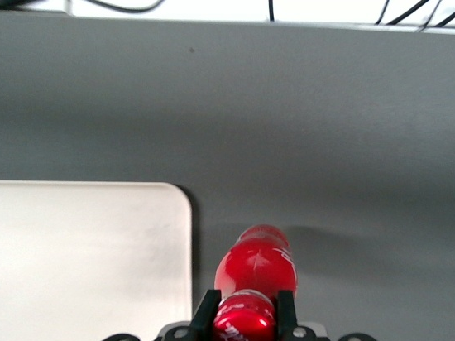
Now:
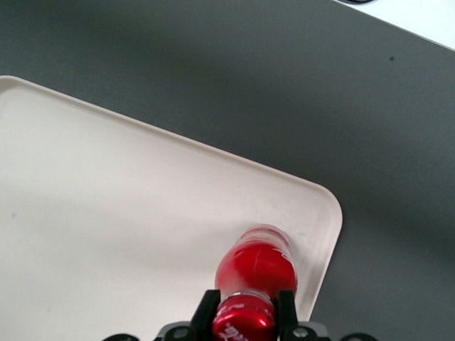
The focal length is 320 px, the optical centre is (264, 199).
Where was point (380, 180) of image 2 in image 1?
[213, 158]
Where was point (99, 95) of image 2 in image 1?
out of view
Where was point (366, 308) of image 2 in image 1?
hidden
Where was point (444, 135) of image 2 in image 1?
[257, 99]
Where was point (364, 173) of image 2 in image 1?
[198, 157]
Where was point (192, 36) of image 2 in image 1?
[21, 91]
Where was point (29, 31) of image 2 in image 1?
out of view
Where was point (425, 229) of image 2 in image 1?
[265, 186]
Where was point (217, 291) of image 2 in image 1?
on the gripper
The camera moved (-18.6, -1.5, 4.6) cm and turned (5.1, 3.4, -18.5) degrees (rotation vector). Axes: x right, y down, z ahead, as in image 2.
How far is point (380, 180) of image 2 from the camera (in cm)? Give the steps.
In image 1: (213, 158)
Lens distortion: small
Without the rotation = (213, 158) rotated by (-5.1, -3.4, 18.5) degrees = (205, 169)
Parallax in x = 205 - 380 = -175 px
Pixels from centre = 205 - 264 = -59 px
Depth = (focal length · move right - pixels from centre · move ahead) / parallax = (320 · (-18.6) - (-59) · 4.6) / (-175) = (-5952 - (-271.4)) / (-175) = -5680.6 / (-175) = 32.5 cm
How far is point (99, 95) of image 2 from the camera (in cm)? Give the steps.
In image 1: out of view, so can't triangulate
Depth ≈ 32.1 cm
